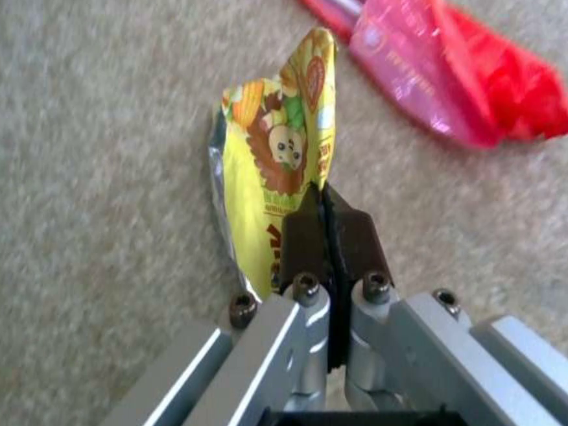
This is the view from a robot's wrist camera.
The estimated depth of the red wrapper near (447, 69) from the camera is 171 mm.
From the camera, pixel (437, 57) is more distant than pixel (82, 227) by 35 mm.
Measured from the camera, the yellow wrapper near (272, 148) is 151 mm away.
The distance between the lens and pixel (442, 186) is 172 mm.
